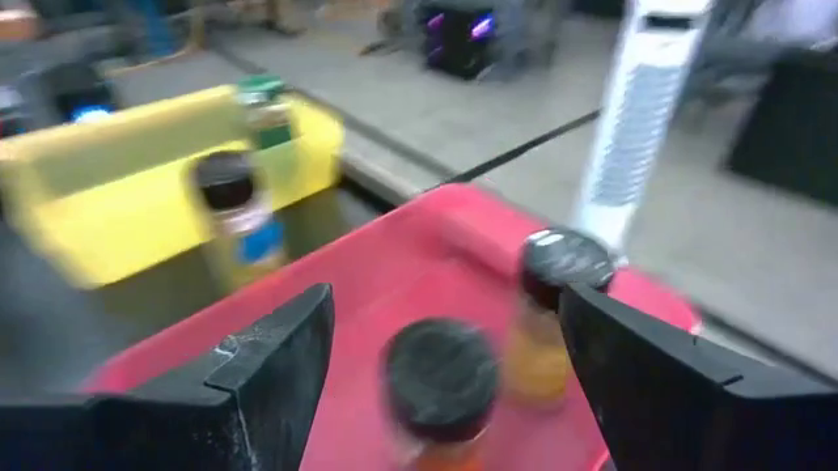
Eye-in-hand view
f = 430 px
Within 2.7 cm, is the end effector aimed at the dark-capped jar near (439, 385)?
No
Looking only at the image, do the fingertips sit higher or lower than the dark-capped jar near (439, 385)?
Higher
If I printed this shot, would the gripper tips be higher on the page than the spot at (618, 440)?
Yes
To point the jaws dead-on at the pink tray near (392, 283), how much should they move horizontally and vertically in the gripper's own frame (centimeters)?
Left: 2.9 cm; down: 9.4 cm
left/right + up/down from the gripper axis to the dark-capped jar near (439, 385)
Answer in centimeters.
Left: 0.2 cm; down: 5.2 cm
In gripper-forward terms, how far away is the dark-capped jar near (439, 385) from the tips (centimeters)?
3.0 cm
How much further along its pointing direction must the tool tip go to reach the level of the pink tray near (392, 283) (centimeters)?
19.1 cm
